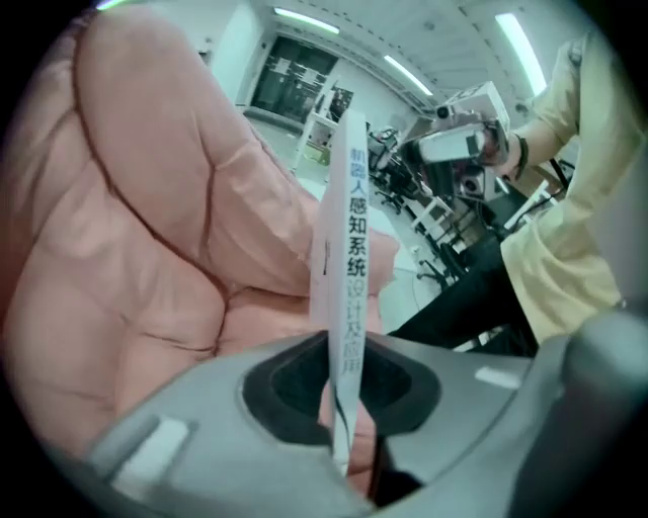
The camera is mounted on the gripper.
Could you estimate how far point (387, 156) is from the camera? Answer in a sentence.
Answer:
Point (387, 156) is at a depth of 7.1 feet.
